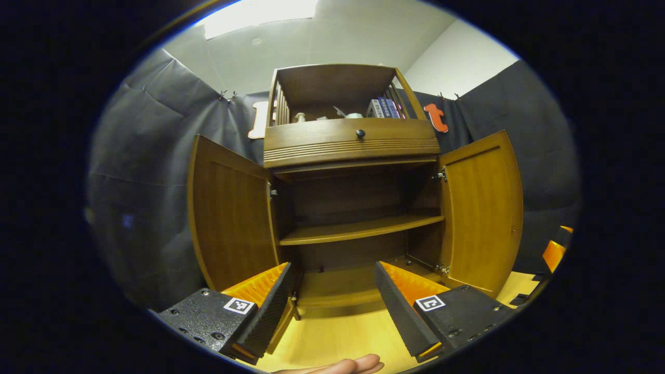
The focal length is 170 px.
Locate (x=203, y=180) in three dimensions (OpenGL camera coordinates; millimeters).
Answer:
(-182, 15, -185)

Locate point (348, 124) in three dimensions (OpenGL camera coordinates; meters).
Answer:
(0.052, 0.218, -0.458)

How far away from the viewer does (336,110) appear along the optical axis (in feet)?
2.819

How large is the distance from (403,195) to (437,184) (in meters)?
0.287

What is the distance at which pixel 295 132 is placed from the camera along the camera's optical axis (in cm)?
45.0

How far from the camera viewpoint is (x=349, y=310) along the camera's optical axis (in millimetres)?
438

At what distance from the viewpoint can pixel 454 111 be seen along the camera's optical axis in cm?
92.3

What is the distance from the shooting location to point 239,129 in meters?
0.852

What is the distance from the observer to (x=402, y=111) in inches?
26.06

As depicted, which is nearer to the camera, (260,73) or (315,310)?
(315,310)

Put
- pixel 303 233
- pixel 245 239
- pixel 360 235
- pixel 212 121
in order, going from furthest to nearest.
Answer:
pixel 212 121, pixel 303 233, pixel 360 235, pixel 245 239

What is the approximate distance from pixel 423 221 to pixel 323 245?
0.535m

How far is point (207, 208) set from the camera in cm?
18.9

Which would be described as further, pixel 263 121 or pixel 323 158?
pixel 263 121

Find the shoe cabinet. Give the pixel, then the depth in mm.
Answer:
(351, 141), 445 mm

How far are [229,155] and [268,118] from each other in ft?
1.001

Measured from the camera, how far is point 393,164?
1.535ft

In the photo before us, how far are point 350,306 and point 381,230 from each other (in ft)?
1.186
